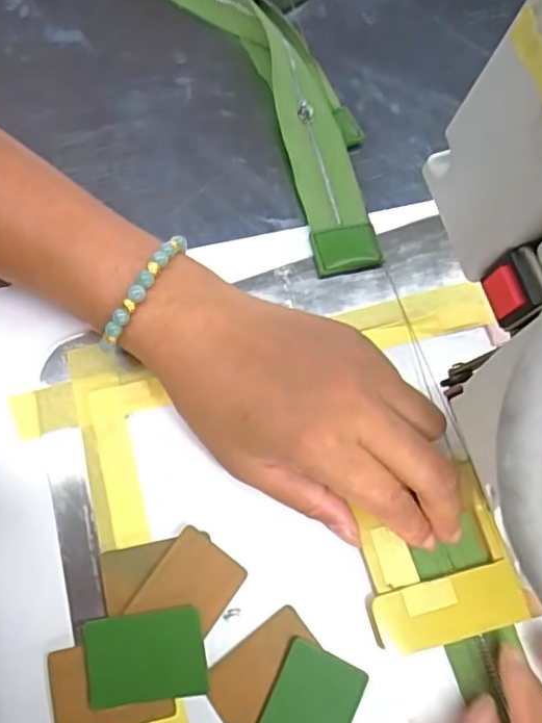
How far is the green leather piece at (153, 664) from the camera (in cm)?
25.9
